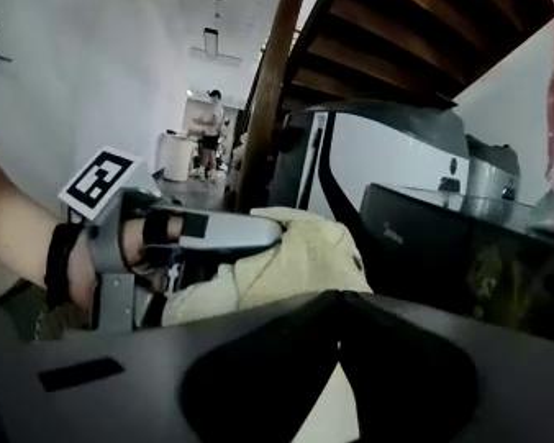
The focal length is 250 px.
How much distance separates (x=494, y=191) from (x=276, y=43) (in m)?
1.577

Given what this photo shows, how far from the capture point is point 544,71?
734mm

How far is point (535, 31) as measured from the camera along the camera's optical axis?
689mm

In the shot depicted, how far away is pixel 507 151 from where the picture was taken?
84.2cm

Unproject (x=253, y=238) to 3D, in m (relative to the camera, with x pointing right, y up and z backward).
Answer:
(-0.018, -0.013, -0.189)

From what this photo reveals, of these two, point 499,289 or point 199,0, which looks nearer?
point 499,289

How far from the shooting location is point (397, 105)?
559 mm

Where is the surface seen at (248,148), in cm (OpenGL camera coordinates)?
(-20.0, 47.1, -160.5)

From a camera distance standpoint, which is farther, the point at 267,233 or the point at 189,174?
the point at 189,174

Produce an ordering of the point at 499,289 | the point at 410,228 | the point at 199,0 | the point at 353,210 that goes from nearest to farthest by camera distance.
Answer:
the point at 499,289
the point at 410,228
the point at 353,210
the point at 199,0

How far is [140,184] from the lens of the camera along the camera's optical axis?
206 millimetres

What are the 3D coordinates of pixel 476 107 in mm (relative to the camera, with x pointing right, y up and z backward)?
(1397, 785, -1251)

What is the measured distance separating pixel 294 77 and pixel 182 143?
299.6cm

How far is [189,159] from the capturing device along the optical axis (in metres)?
4.168

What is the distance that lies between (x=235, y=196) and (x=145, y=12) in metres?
2.007

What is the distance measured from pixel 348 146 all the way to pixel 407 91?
4.297 ft

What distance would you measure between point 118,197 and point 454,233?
0.942ft

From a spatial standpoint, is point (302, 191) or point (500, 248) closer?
point (500, 248)

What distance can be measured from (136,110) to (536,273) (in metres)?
3.305

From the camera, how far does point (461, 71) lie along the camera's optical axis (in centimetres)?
119.3

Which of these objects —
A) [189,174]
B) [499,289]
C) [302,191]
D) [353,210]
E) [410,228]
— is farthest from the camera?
[189,174]

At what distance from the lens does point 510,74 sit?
95.1 cm

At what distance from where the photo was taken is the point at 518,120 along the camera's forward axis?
0.985 meters
